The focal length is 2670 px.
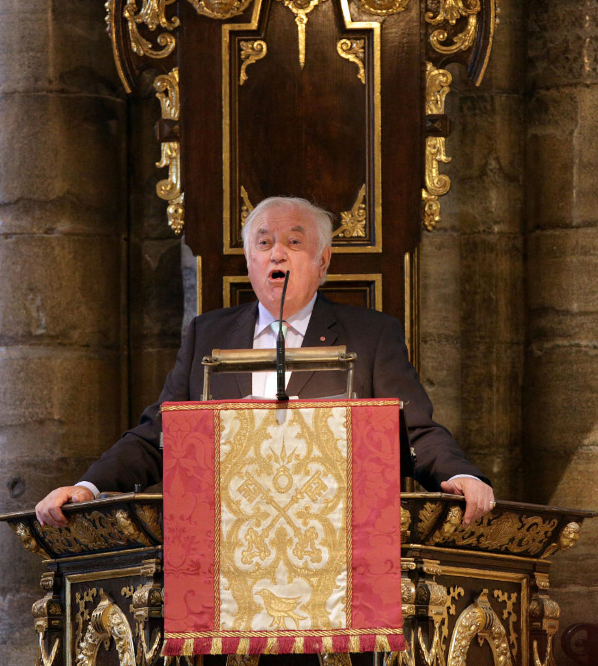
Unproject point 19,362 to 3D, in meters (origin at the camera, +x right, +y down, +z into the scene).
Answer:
(-1.18, 0.13, 11.27)

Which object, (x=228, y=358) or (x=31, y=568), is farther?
(x=31, y=568)

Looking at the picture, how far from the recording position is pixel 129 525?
7.22m

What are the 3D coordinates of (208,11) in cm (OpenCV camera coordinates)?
(-35, -123, 1025)

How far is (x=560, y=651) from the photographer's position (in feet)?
35.2

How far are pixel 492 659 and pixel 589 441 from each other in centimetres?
374

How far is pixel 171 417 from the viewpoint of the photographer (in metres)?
6.93

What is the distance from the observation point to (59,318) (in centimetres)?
1137

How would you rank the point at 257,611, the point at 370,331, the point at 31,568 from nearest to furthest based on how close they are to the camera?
1. the point at 257,611
2. the point at 370,331
3. the point at 31,568

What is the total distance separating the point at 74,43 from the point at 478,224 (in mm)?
1955

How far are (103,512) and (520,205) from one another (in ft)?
16.1

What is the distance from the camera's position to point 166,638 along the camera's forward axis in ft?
22.4

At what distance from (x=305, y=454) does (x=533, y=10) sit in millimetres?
5212

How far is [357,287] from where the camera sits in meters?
10.2

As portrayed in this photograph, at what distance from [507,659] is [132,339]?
468cm

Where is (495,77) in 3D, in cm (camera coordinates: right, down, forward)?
(87, -113, 1178)

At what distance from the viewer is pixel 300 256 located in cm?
911

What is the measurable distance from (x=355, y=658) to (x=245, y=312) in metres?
2.36

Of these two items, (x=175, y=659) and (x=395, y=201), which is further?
(x=395, y=201)

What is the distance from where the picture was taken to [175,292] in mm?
11992

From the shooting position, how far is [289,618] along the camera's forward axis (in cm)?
679

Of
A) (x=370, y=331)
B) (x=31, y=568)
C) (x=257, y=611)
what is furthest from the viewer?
(x=31, y=568)

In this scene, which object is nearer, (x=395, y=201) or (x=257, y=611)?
(x=257, y=611)
